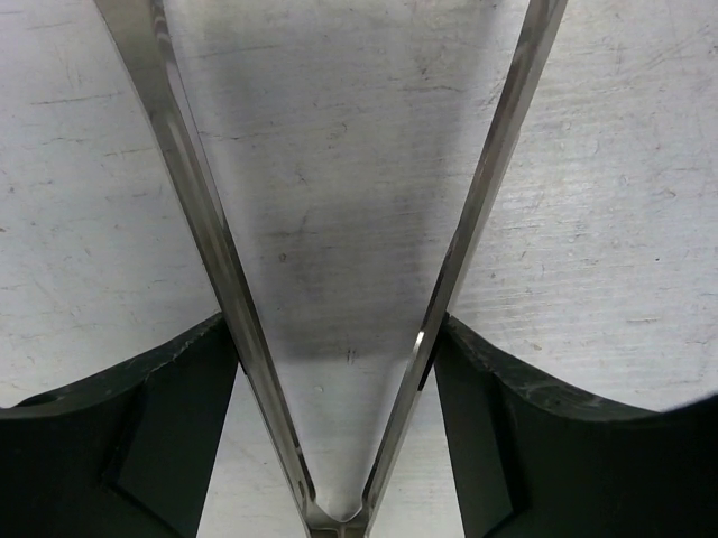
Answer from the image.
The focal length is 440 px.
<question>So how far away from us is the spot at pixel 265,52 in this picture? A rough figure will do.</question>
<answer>5 in</answer>
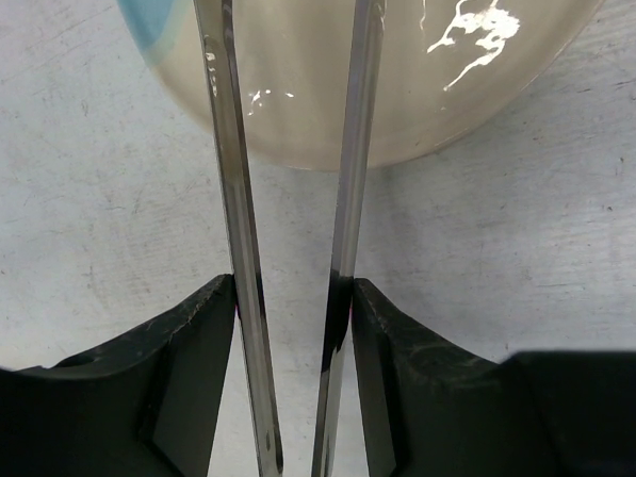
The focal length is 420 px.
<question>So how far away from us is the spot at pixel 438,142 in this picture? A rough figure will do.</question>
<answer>6 in</answer>
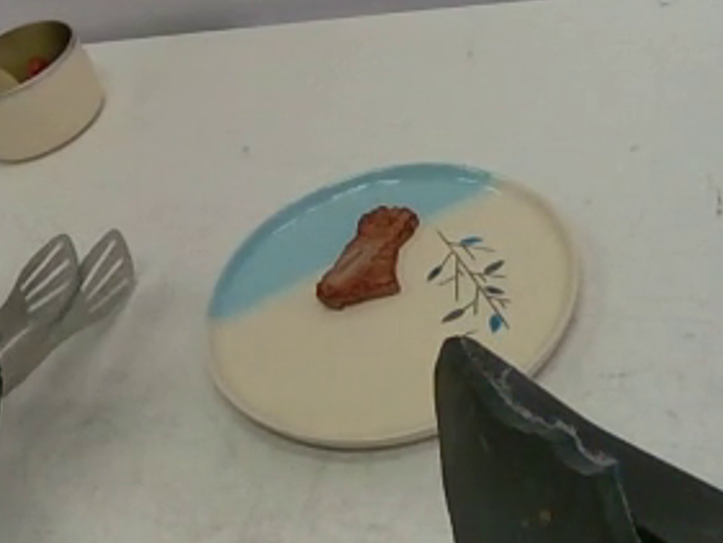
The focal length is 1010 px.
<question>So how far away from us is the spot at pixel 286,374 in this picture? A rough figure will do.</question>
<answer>21 in</answer>
